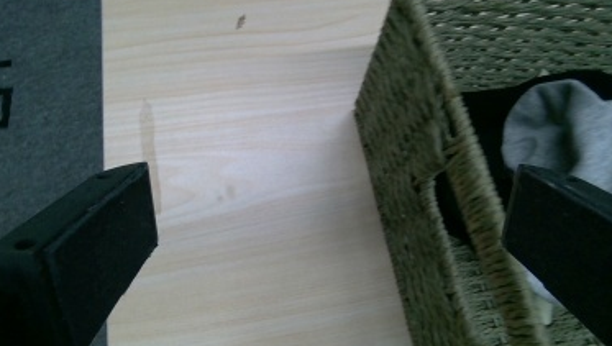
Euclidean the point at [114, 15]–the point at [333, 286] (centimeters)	27.5
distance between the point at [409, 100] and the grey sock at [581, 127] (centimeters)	9.3
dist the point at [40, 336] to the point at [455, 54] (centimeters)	25.1
